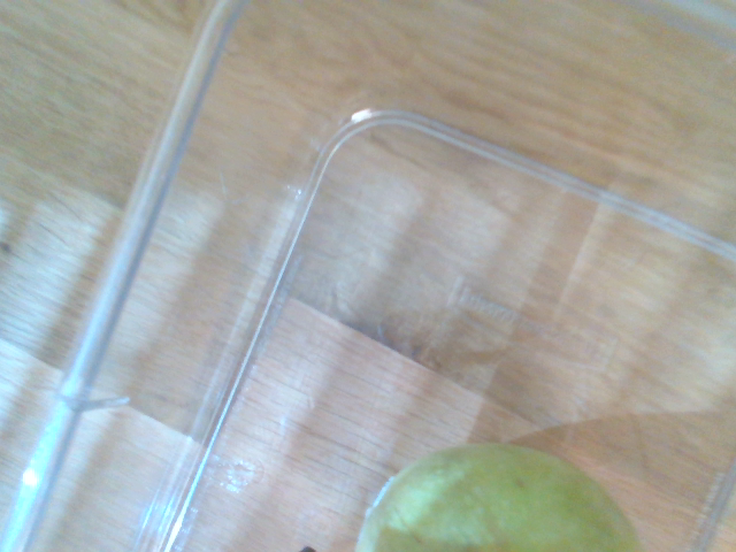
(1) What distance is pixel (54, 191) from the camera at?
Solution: around 21.8 cm
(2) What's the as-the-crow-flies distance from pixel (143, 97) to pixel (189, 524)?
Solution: around 13.3 cm
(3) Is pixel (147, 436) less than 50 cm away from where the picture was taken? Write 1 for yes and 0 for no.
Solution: 1
